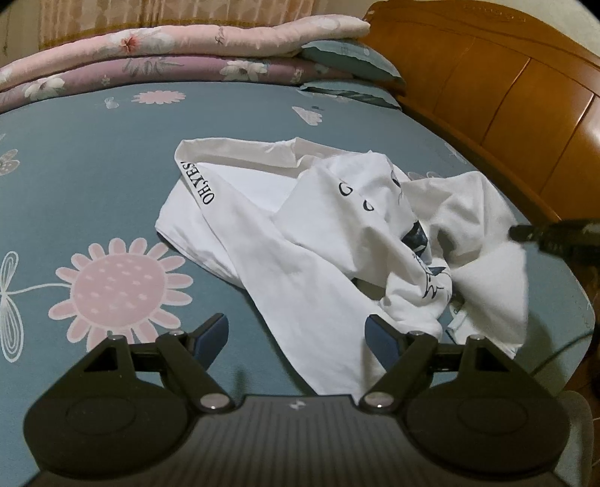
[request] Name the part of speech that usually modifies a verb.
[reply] An adverb
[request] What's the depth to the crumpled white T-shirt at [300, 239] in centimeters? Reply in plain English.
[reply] Somewhere near 22.3 centimeters.
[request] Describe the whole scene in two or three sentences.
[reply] A crumpled white garment with black printed markings lies on a bed covered with a teal sheet decorated with pink flowers. Folded pink and mauve floral bedding and teal pillows rest toward the back, beside a brown wooden headboard on the right. Black gripper parts fill the bottom of the view, and another dark device reaches in from the right edge.
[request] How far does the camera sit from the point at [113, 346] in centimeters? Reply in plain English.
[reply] Close to 7.7 centimeters.
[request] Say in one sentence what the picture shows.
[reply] A rumpled white piece of clothing lies on a teal flowered bed in front of a black gripper.
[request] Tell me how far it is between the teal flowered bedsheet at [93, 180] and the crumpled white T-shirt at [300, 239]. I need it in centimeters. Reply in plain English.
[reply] 32.7 centimeters or so.
